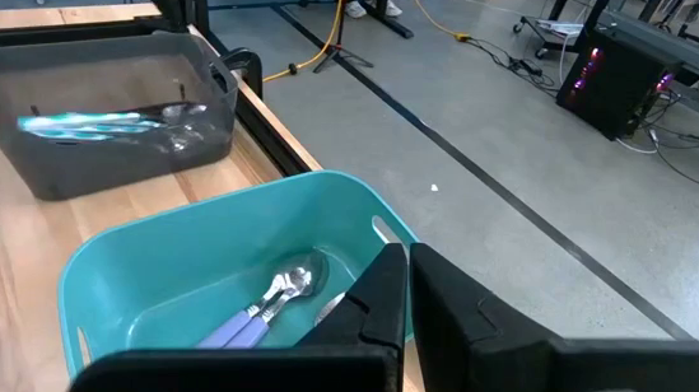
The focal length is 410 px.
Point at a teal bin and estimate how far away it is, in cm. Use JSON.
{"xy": [173, 270], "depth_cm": 29.2}
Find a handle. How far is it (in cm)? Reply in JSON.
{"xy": [229, 329], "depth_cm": 28.9}
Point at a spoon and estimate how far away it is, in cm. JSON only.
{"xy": [306, 278], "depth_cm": 33.1}
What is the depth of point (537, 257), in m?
1.621
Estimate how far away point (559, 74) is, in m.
2.969
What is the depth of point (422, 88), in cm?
248.8
